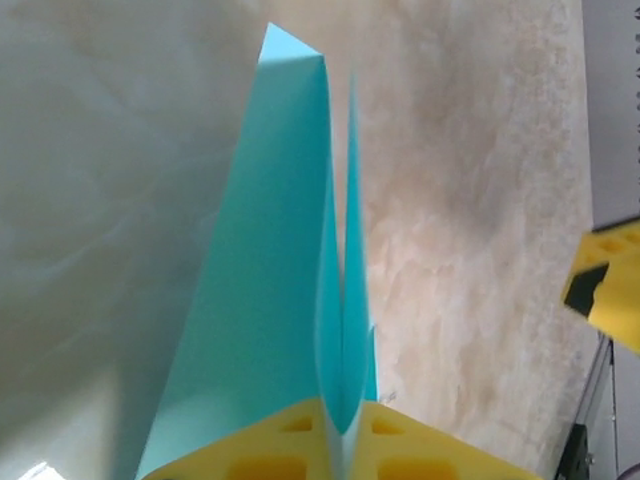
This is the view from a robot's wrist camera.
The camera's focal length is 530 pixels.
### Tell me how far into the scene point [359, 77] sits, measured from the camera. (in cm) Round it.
18 cm.

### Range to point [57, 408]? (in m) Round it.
0.10 m.

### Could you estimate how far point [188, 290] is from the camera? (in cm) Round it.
12 cm.

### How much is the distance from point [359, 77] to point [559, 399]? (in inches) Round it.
14 in.

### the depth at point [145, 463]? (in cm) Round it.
11 cm.

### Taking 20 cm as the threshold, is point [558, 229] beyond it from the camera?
Yep.

